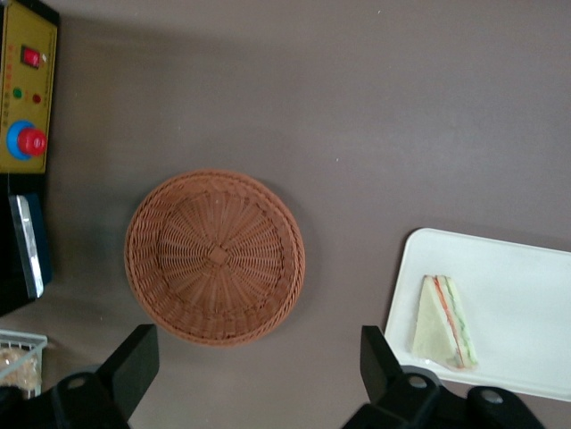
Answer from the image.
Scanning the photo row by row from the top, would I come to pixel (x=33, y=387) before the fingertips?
no

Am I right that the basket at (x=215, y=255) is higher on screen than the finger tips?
yes

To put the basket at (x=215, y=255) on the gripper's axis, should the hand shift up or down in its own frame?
down

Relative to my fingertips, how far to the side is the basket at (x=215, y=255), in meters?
0.108 m left

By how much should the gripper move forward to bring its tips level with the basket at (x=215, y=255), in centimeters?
41.8 cm

